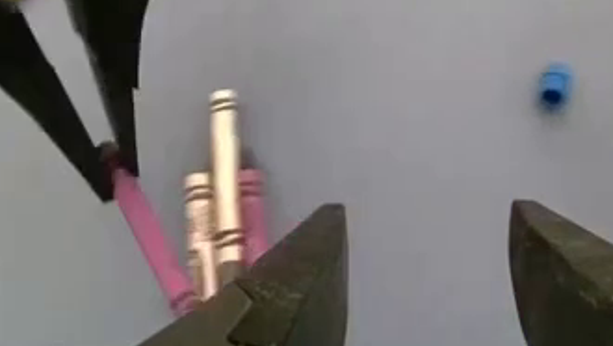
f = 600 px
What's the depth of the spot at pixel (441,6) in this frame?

26.8 cm or so.

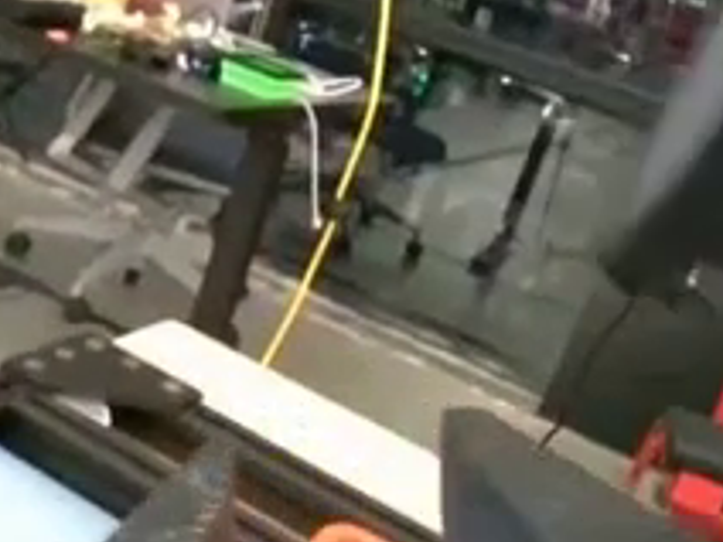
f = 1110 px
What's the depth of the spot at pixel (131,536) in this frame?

7.5 cm or so.

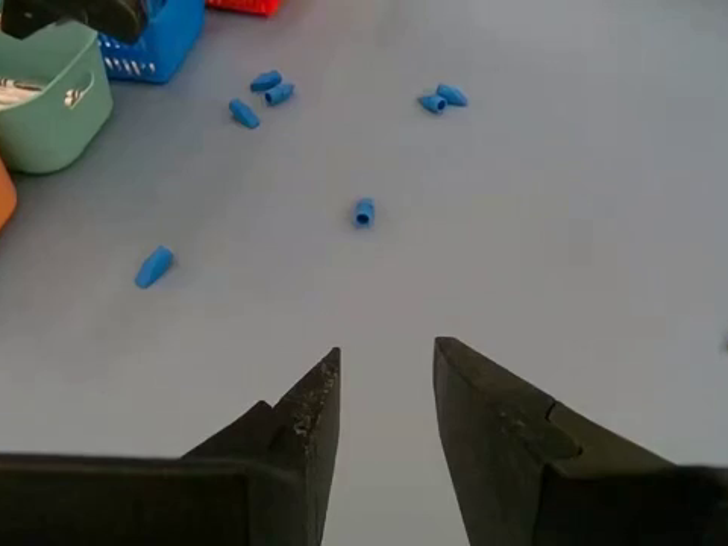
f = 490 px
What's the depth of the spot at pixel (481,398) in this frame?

7.8 cm or so.

